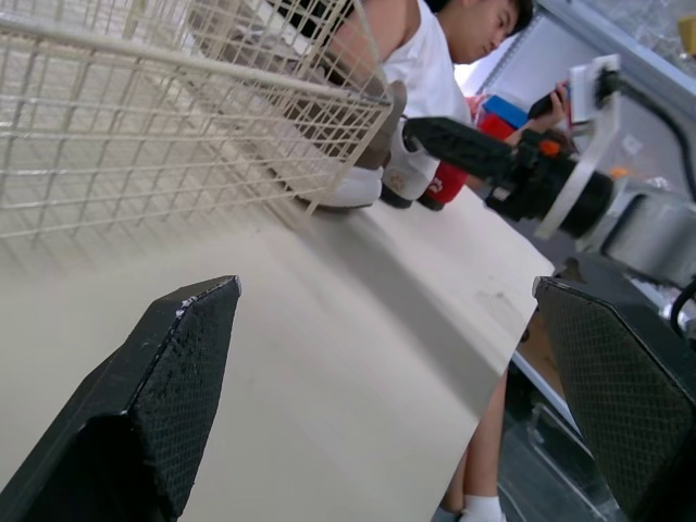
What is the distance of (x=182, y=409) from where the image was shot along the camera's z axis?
6.9 centimetres

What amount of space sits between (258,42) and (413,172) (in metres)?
0.201

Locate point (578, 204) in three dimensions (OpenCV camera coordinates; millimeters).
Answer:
(151, -38, 285)

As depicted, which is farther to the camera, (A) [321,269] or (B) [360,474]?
(A) [321,269]

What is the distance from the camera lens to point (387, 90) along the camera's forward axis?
0.254 m

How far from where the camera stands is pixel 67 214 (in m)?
0.205

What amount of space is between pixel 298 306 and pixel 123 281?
0.320ft

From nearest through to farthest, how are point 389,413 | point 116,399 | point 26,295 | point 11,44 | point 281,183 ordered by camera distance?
point 116,399, point 11,44, point 26,295, point 389,413, point 281,183

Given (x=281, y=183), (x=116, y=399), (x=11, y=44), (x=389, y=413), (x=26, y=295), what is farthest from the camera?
(x=281, y=183)

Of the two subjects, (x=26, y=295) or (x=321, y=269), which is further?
(x=321, y=269)

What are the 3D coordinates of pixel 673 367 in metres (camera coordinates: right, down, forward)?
(0.047, 0.015, 0.062)

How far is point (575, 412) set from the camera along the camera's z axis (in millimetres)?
85

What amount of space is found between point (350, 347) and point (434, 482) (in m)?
0.085

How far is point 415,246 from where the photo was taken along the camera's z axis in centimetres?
42.0

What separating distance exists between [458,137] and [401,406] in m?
0.175

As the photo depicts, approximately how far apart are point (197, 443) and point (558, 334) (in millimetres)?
75

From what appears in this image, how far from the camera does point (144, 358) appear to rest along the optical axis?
0.206 ft

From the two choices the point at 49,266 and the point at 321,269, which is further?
the point at 321,269

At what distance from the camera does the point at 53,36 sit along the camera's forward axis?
10.0 cm

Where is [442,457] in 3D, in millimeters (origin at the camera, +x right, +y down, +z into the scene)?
(50, 109, 236)

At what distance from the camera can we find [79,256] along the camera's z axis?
19.3cm

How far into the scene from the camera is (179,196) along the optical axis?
0.867 ft
